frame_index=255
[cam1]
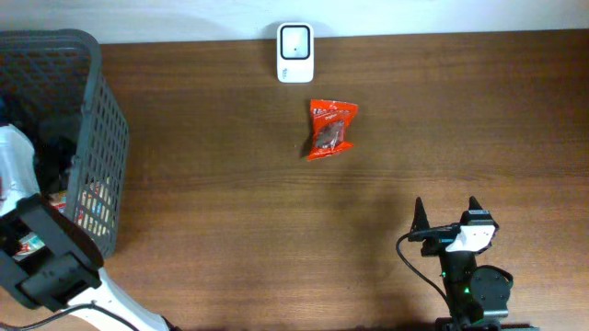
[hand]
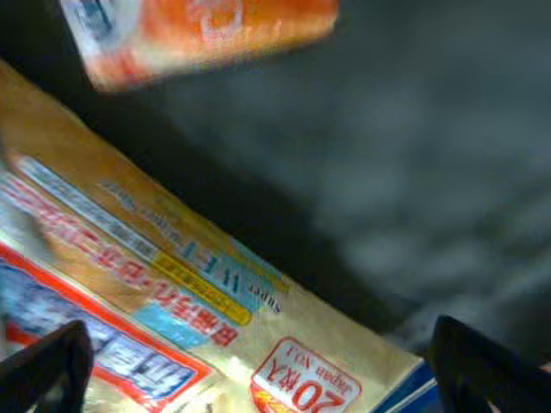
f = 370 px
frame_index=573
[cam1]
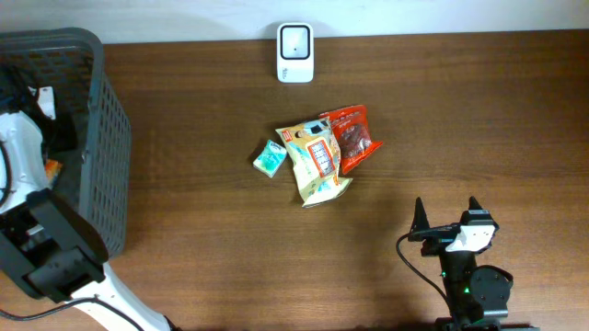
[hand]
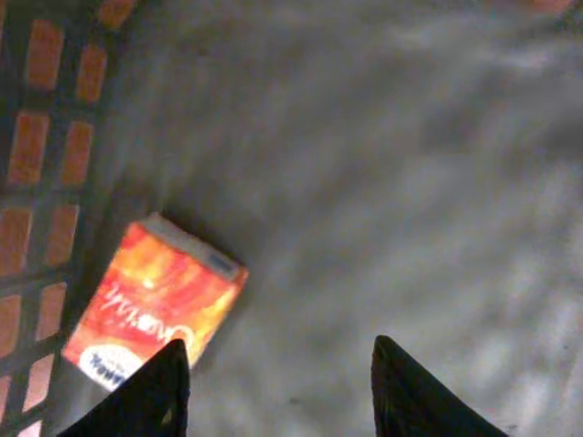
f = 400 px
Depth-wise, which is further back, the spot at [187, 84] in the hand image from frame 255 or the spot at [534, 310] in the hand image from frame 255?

the spot at [534, 310] in the hand image from frame 255

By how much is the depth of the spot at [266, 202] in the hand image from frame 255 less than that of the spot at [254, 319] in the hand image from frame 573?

3.8 cm

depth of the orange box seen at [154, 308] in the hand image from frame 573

about 16.2 cm

